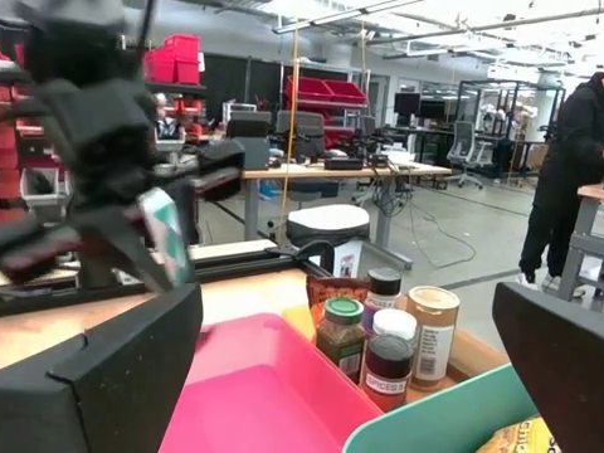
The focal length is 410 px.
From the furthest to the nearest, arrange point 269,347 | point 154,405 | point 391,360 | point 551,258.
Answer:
point 551,258
point 269,347
point 391,360
point 154,405

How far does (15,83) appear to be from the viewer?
2136 mm

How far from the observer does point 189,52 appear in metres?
2.197

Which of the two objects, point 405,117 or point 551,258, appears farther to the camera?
point 405,117

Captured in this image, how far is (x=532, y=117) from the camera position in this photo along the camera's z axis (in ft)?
18.023

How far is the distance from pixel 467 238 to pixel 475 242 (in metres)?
0.093

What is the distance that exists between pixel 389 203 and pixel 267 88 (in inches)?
106.53

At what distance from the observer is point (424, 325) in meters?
0.459

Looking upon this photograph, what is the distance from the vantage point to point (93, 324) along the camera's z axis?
1.924 ft

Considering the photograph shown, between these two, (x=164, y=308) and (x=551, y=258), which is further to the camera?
(x=551, y=258)

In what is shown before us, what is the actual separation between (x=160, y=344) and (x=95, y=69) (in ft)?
0.847

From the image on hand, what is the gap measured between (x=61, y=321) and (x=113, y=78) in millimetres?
443

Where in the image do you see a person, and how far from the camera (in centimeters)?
[590, 139], 223.2 centimeters

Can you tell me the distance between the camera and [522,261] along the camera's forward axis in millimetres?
2716

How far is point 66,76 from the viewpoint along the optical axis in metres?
0.273

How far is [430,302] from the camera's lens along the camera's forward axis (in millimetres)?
464

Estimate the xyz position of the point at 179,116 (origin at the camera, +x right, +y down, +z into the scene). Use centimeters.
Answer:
(-66.4, -59.6, 222.1)

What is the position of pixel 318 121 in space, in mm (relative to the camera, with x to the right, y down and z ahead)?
(150, -920, 3587)
